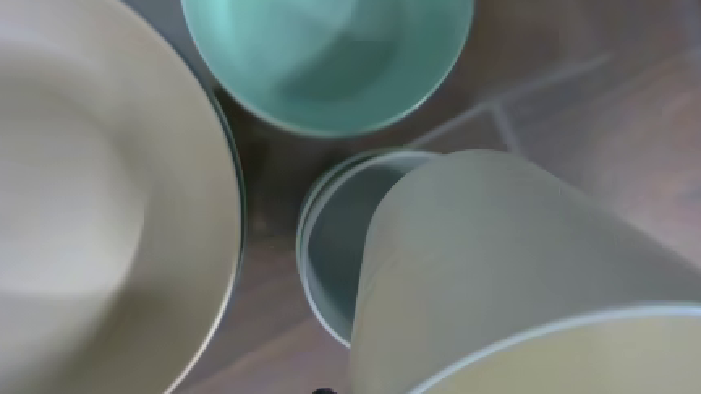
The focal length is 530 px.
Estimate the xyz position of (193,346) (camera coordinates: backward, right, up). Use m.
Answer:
(-0.223, -0.068, -0.064)

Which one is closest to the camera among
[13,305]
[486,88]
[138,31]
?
[138,31]

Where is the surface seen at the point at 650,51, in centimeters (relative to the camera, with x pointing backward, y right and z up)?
(-32.3, 18.3, 8.9)

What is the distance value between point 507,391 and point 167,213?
179 millimetres

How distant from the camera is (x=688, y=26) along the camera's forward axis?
0.327m

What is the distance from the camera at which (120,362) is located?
9.28 inches

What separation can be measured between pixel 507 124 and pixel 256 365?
0.663 feet

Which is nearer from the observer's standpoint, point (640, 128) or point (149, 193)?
point (149, 193)

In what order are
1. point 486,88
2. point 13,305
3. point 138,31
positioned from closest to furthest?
1. point 138,31
2. point 13,305
3. point 486,88

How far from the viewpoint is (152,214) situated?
0.839ft

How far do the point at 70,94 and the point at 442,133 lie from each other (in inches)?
7.50

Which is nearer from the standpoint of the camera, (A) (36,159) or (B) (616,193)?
(A) (36,159)

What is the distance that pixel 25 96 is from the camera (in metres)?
0.239

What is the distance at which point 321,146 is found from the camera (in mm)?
290

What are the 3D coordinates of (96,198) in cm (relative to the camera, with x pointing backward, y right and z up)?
(-25.2, -12.1, -0.1)

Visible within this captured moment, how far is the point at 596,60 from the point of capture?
1.041 feet

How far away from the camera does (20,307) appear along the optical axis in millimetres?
242

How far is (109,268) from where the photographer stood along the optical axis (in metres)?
0.253

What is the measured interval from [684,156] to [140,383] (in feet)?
1.125

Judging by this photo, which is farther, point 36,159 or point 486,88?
point 486,88

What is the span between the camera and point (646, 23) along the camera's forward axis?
0.321 m

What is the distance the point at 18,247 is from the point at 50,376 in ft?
0.203

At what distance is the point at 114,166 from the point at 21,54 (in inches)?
2.34
